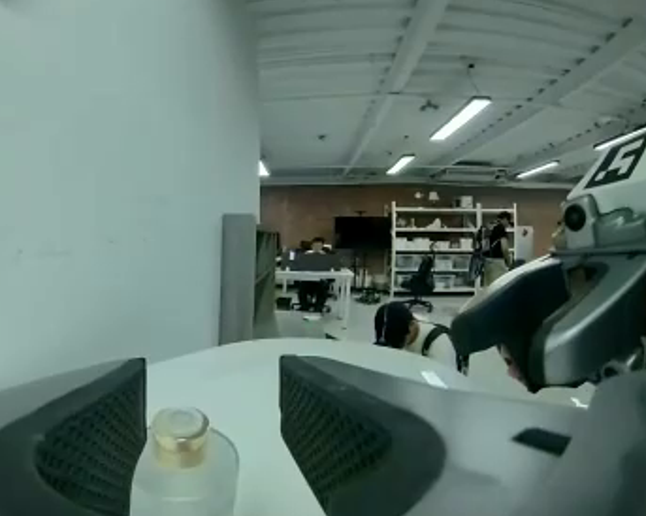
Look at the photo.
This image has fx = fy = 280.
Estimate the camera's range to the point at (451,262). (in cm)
It's about 586.9 cm away.
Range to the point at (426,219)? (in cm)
557.9 cm, roughly.
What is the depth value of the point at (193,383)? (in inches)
It's about 14.5 in away.
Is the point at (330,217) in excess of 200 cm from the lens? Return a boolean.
true
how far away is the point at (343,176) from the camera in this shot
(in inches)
The camera is 199.4 in from the point at (343,176).
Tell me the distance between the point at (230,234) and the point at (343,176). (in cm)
Close to 423.9 cm.
